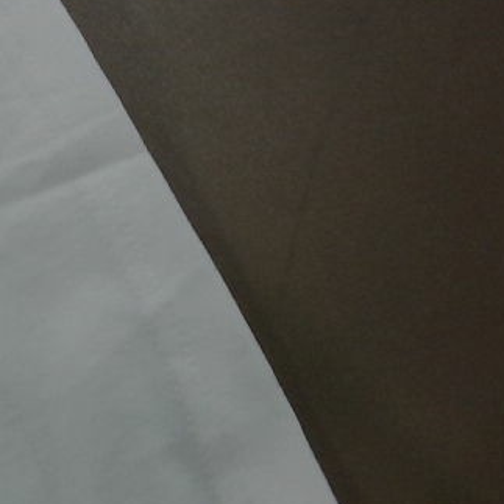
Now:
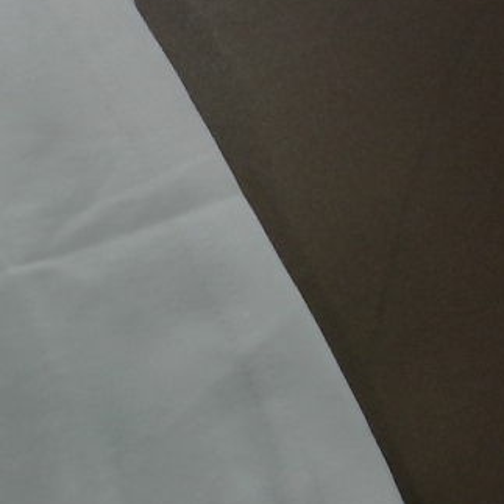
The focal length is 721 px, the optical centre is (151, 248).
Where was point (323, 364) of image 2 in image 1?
[228, 319]
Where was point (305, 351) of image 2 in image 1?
[209, 307]
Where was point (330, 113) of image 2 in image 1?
[240, 67]
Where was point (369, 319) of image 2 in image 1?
[276, 272]
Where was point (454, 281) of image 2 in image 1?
[364, 232]
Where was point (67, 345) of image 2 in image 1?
out of view
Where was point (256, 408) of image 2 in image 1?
[159, 365]
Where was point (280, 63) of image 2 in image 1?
[191, 19]
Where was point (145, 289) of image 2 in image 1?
[48, 250]
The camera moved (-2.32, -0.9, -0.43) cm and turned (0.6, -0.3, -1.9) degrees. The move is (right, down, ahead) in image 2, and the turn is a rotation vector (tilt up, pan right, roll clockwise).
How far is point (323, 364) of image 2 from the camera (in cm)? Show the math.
Same point in image 1: (228, 319)
Lens distortion: small
Without the rotation = (228, 319) rotated by (-0.6, 0.3, 1.9) degrees = (229, 329)
Shift in x = 229 − 323 = -94 px
Pixels from centre = 229 − 151 = 78 px
Depth = (focal length × move right − pixels from centre × move ahead) ÷ shift = (721 × (-2.32) − 78 × (-0.43)) ÷ (-94) = (-1672.72 − (-33.54)) ÷ (-94) = -1639.18 ÷ (-94) = 17.4 cm
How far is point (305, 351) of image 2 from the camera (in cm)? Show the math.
Same point in image 1: (209, 307)
Lens distortion: small
Without the rotation = (209, 307) rotated by (-0.6, 0.3, 1.9) degrees = (211, 317)
Shift in x = 211 − 305 = -94 px
Pixels from centre = 211 − 151 = 60 px
Depth = (focal length × move right − pixels from centre × move ahead) ÷ shift = (721 × (-2.32) − 60 × (-0.43)) ÷ (-94) = (-1672.72 − (-25.8)) ÷ (-94) = -1646.92 ÷ (-94) = 17.5 cm
